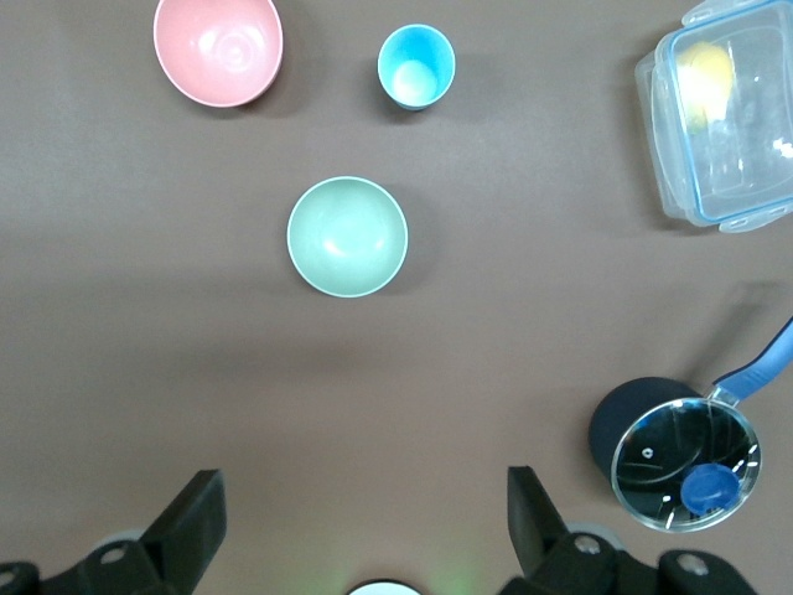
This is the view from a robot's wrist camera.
Would the blue bowl at (416, 55) go between two walls 10 centimetres apart?
(a) No (b) Yes
-> (b)
For my lab report, what is the width of the green bowl at (348, 228)?
(a) 50.6 centimetres (b) 13.8 centimetres (c) 26.4 centimetres
-> (b)
I'm wondering how far the green bowl at (348, 228) is from the blue bowl at (416, 55).
(a) 21.4 centimetres (b) 44.4 centimetres (c) 5.0 centimetres (d) 10.3 centimetres
-> (a)
